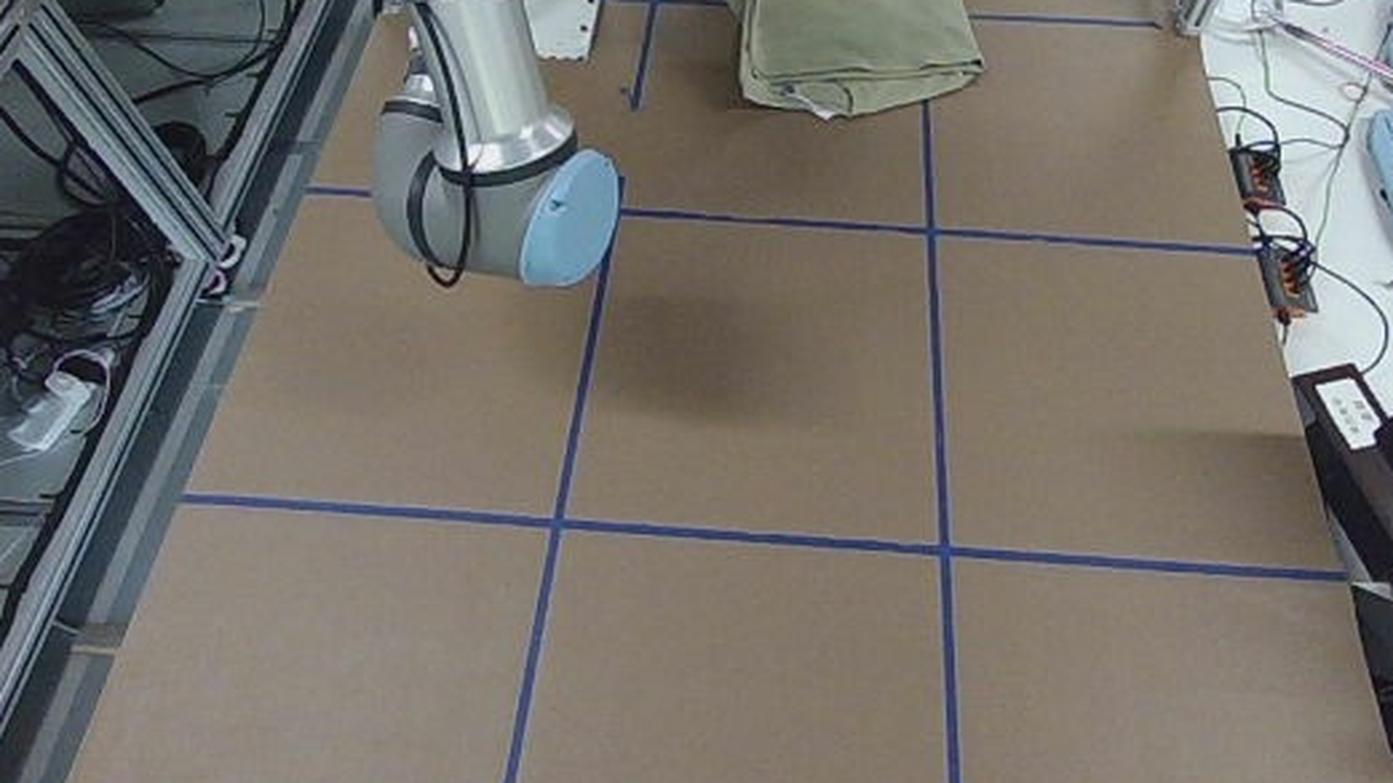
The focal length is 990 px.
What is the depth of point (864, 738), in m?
0.908
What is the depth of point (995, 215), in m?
1.253
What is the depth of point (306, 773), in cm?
88.9
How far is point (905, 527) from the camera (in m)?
1.018
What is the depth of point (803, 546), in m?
1.006
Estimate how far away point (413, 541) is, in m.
1.008
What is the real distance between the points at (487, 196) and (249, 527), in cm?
50.8
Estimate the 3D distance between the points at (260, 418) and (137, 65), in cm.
174.1
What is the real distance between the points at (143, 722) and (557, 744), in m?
0.385
